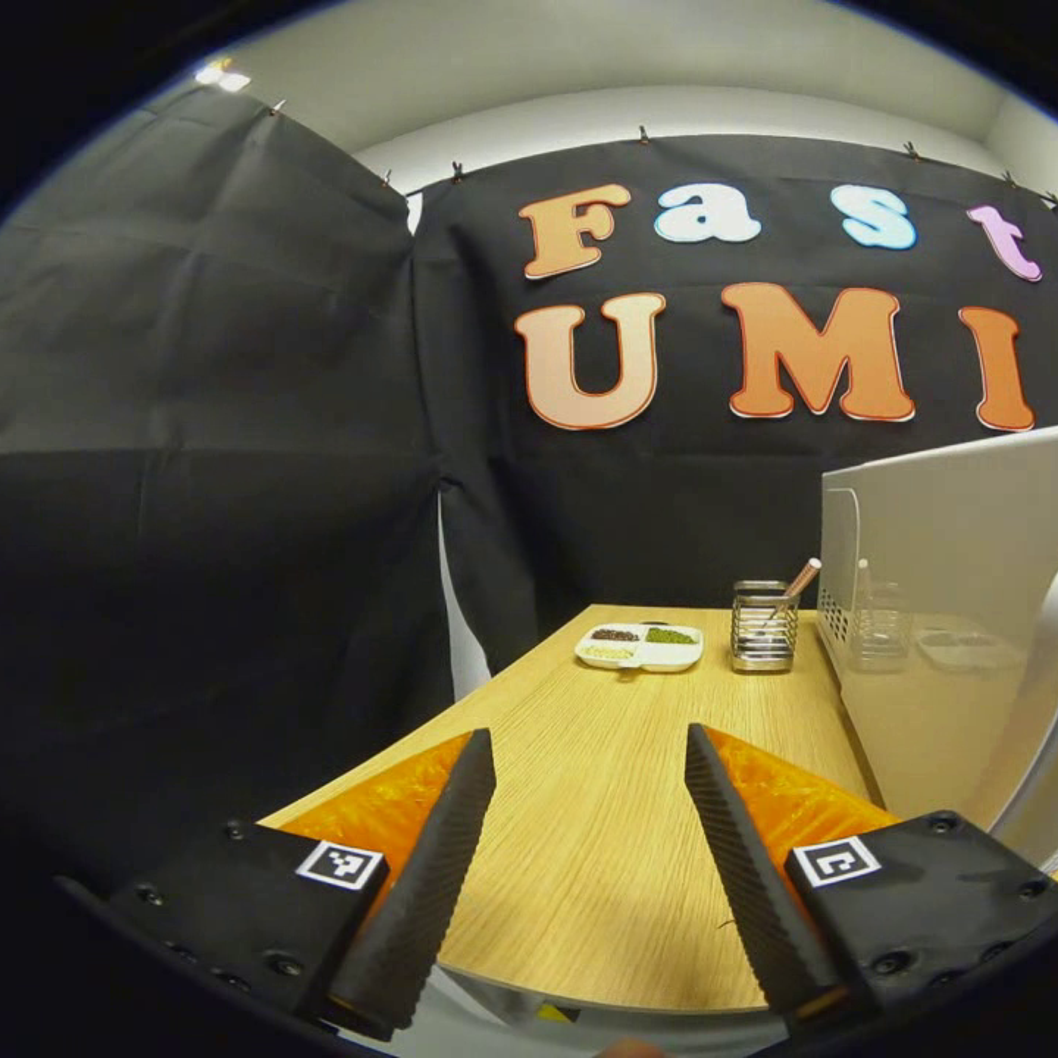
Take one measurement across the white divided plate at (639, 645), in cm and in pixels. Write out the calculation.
Physical span ~ 16.4 cm
Edge pixels: (575, 647), (703, 647)
Span in pixels = 703 - 575 = 128 px
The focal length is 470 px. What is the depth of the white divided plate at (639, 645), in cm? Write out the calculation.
Depth = focal length * physical span / span in pixels = 470 * 16.4 / 128 = 60.2 cm
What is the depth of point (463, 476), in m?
1.01
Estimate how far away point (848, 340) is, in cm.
71.7
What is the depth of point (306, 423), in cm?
67.7
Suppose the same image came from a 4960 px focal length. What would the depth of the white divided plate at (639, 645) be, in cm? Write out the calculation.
Depth = focal length * physical span / span in pixels = 4960 * 16.4 / 128 = 635.5 cm
